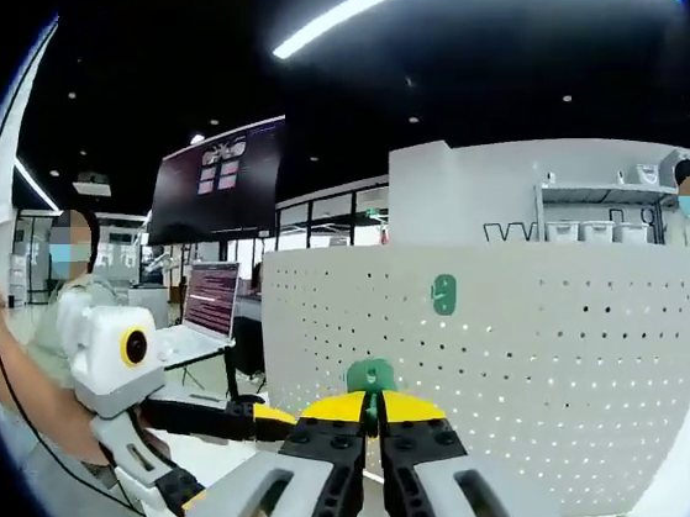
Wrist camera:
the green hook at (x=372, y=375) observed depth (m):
0.12
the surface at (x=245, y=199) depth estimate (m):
0.66
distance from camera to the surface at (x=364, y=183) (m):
4.01
